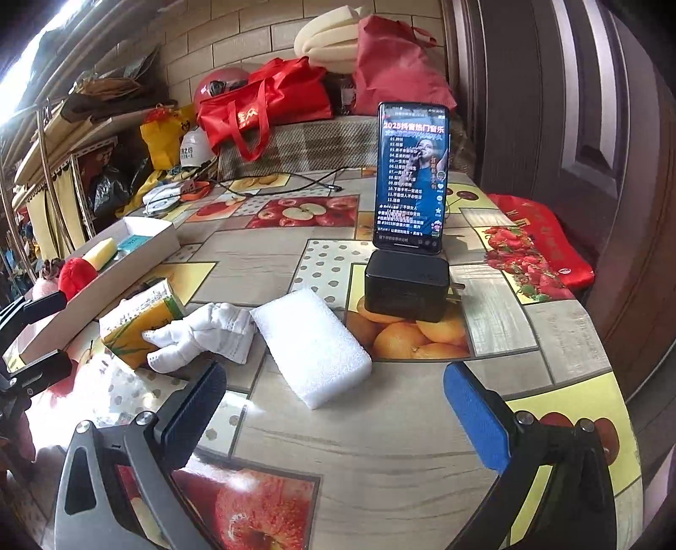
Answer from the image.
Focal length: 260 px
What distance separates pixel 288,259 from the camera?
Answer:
28.4 centimetres
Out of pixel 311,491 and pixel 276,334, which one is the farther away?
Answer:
Pixel 276,334
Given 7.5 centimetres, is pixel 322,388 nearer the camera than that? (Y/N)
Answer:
N
